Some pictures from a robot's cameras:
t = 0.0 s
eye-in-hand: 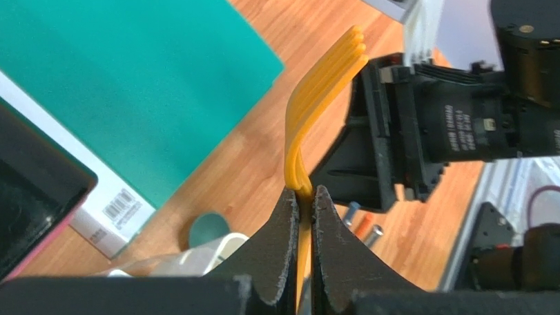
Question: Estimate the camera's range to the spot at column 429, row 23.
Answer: 11.4 inches

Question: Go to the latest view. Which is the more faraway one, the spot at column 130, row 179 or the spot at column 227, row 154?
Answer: the spot at column 227, row 154

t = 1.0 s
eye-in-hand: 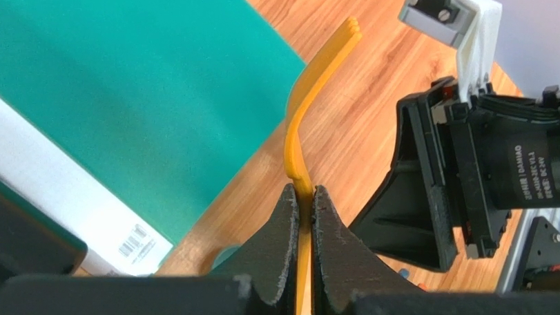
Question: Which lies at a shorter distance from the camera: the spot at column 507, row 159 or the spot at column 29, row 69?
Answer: the spot at column 507, row 159

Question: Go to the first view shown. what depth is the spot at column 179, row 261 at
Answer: 11.5 inches

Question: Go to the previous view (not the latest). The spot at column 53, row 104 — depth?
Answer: 13.7 inches

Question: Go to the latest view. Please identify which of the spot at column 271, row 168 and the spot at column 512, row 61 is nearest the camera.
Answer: the spot at column 271, row 168

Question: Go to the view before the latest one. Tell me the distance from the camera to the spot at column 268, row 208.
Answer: 17.4 inches

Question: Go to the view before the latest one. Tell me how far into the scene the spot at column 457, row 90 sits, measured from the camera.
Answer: 10.5 inches

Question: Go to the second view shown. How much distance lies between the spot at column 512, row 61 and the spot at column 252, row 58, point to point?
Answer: 16.7 inches

